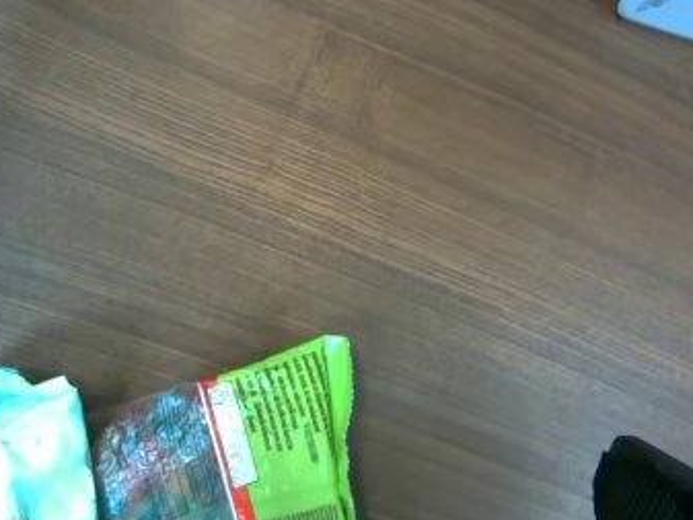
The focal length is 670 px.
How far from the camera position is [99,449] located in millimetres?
296

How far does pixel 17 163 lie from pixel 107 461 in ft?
0.48

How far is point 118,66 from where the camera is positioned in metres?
0.32

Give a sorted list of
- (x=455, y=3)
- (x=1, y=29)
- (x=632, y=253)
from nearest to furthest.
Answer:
(x=1, y=29), (x=455, y=3), (x=632, y=253)

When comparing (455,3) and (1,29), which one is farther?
(455,3)

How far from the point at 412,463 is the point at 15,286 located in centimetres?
22.4

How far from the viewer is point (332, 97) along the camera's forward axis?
1.148 ft

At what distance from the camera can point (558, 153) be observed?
0.39 m

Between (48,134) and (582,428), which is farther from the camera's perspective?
(582,428)

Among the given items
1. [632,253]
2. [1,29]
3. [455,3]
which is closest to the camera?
[1,29]

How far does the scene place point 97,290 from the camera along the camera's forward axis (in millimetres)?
316

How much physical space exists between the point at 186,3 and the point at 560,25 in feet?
0.69

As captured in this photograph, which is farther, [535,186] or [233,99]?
[535,186]

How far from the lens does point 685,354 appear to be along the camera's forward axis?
1.364ft

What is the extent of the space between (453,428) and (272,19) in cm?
23.8

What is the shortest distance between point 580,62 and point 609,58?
0.02 meters

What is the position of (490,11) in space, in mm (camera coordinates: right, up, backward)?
(78, 138, -375)

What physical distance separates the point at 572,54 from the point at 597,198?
83 millimetres

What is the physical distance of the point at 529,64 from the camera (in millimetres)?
383

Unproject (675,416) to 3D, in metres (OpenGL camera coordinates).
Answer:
(0.189, -0.090, -0.414)

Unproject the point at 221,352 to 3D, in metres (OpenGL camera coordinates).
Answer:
(-0.064, -0.047, -0.335)

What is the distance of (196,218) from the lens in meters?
0.33

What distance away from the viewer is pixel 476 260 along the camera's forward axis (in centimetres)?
37.5
